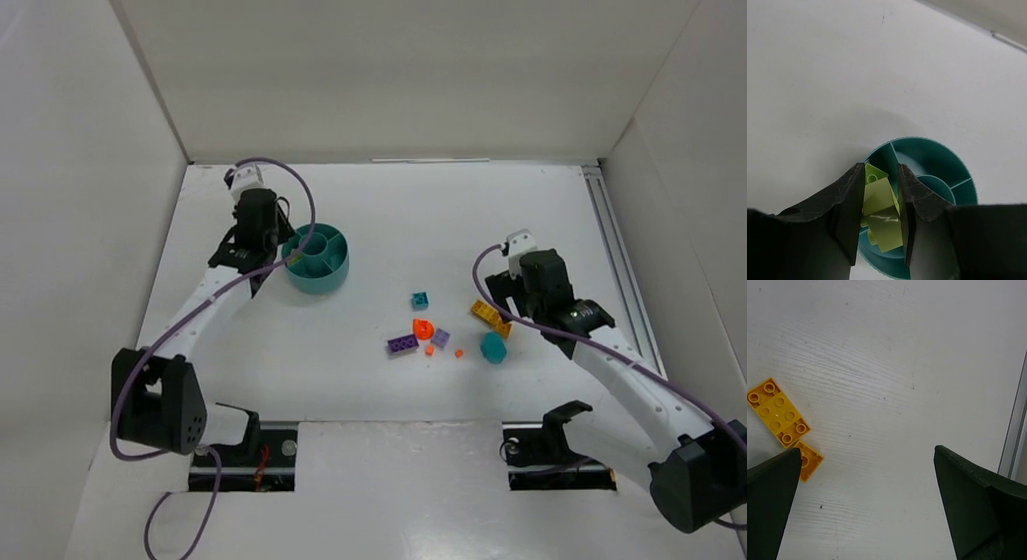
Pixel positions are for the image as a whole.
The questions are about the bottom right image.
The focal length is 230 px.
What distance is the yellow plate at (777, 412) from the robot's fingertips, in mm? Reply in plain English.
115 mm away.
